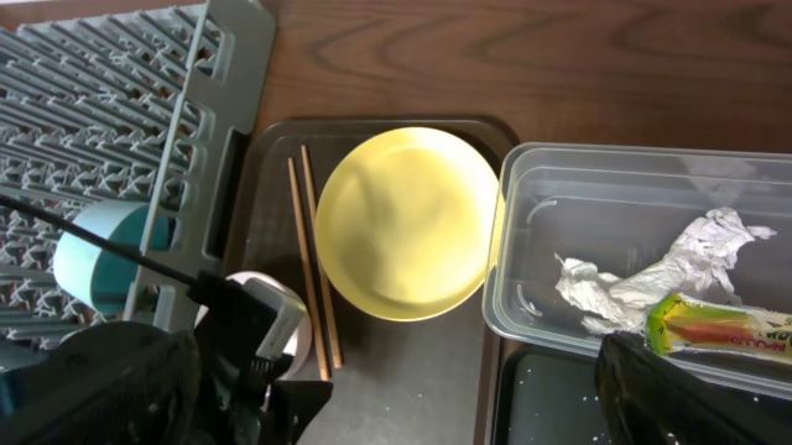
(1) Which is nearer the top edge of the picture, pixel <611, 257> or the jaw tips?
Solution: Pixel <611, 257>
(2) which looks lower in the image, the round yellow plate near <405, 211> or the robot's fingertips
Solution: The robot's fingertips
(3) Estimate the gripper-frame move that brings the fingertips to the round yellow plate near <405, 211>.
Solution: Right: 0.4 inches, down: 3.4 inches and forward: 11.7 inches
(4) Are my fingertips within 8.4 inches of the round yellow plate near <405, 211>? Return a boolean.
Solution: False
